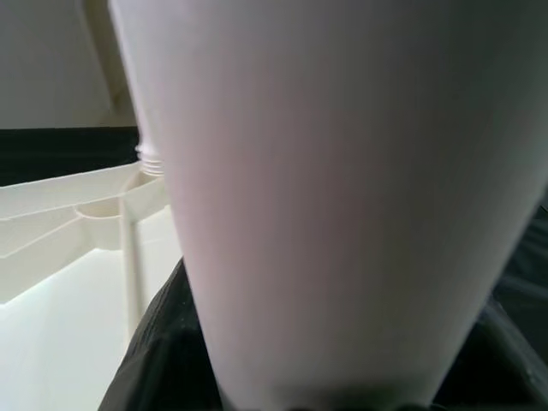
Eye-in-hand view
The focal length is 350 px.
> Which one is more distant from the lens: point (539, 157) or point (5, 237)?
point (5, 237)
> What is the Euclidean distance between point (193, 116) and point (157, 231), in inches? Roughly is fine.
12
> Which has the larger distance to the camera, point (50, 205) or point (205, 221)?
point (50, 205)
> Point (157, 231) closer than 31 in to the lens?
Yes.
> From where this photo was taken, how far away is point (193, 116), in inches? Roughly is fine.
2
> How much distance lies between point (205, 221) and point (241, 56), point to point, in inches? Roughly is fine.
1
